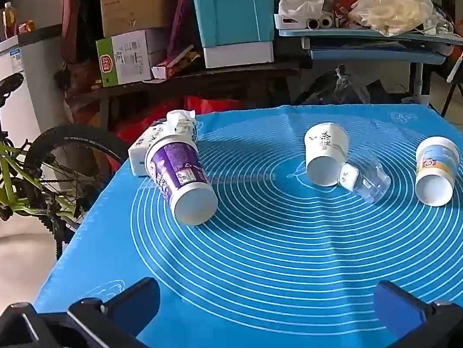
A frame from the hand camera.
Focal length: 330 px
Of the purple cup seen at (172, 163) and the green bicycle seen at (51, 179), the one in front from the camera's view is the purple cup.
